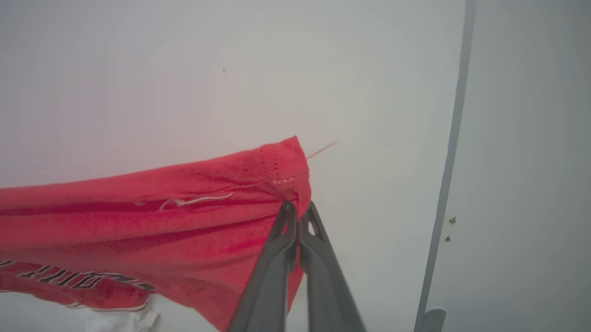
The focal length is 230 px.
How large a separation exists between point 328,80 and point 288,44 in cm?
4.7

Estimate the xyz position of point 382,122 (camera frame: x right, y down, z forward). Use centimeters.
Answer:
(8.7, -6.1, 23.0)

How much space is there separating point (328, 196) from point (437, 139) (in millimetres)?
131

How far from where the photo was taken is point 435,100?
228 millimetres

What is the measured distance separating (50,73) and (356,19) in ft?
0.902

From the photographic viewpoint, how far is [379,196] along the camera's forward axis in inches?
10.05

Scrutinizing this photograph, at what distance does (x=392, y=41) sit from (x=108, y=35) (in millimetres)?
249

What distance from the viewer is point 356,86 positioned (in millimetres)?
217

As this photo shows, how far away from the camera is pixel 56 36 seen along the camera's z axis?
0.182 meters

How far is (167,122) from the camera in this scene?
20.9cm

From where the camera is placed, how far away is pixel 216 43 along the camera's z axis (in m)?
0.198

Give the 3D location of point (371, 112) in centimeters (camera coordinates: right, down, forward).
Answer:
(7.5, -7.0, 22.5)

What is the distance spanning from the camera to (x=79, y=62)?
0.625ft

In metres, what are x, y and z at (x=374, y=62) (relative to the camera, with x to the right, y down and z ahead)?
(0.073, -0.112, 0.211)

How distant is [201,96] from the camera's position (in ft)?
0.681

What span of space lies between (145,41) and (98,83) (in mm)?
57

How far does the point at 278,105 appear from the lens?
21.6cm
